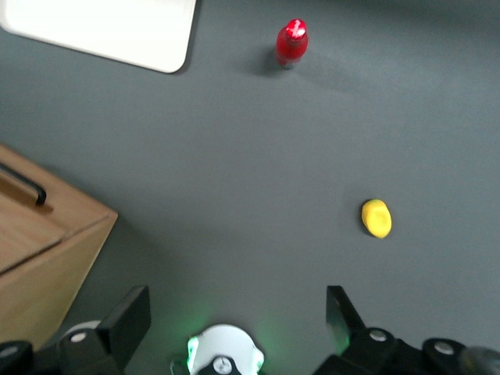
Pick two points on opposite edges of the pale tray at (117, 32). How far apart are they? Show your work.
Actual size ~ 33.9 cm
Opposite edges: (23, 36), (189, 36)
Apparent size = 189 - 23 = 166 px
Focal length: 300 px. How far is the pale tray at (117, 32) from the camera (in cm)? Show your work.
Distance from the camera = focal length * actual size / apparent size = 300 * 33.9 / 166 = 61.3 cm
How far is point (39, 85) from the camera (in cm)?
62.6
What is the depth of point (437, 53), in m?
0.583
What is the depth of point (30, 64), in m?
0.618
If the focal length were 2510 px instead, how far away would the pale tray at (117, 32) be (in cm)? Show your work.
Distance from the camera = focal length * actual size / apparent size = 2510 * 33.9 / 166 = 512.6 cm
